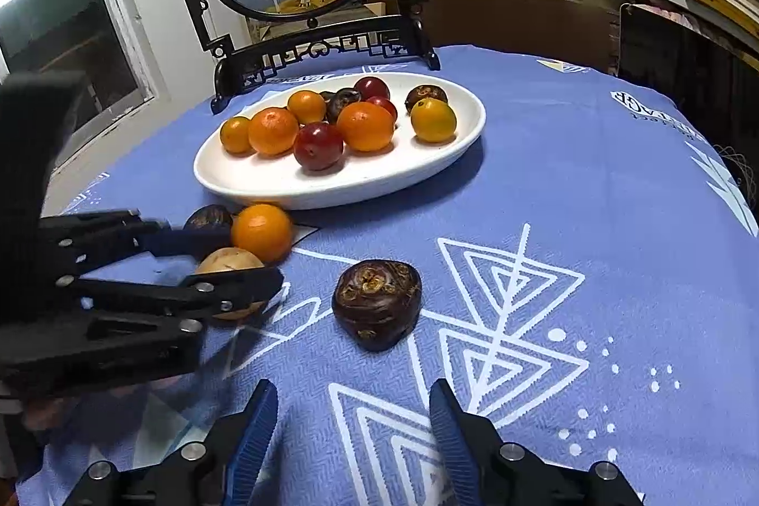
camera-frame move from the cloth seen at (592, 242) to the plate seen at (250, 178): 9.2 in to the left, 2.8 in up and 4.1 in forward
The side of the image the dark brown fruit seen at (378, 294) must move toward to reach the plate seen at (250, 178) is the left.
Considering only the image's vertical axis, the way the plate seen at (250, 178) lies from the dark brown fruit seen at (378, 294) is up.
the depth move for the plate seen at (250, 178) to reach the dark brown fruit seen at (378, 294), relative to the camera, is closer
